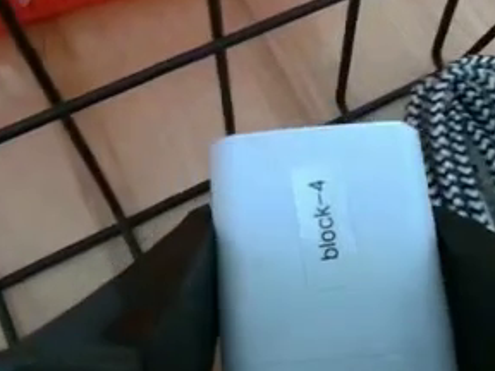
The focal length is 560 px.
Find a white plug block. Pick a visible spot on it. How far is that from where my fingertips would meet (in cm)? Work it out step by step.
Where the fingertips would meet: at (319, 226), depth ≈ 11.0 cm
White plug block: at (334, 294), depth ≈ 8.7 cm
Forward = object depth - fingertip depth = 8.7 - 11.0 = -2.3 cm
Right of the fingertips ≈ 0.0 cm
Down from the fingertips ≈ 0.7 cm
Total distance = √(forward² + right² + down²) = √((-2.3)² + 0.0² + 0.7²) = 2.4 cm
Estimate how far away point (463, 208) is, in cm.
11.2
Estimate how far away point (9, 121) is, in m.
0.126
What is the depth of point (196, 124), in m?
0.129
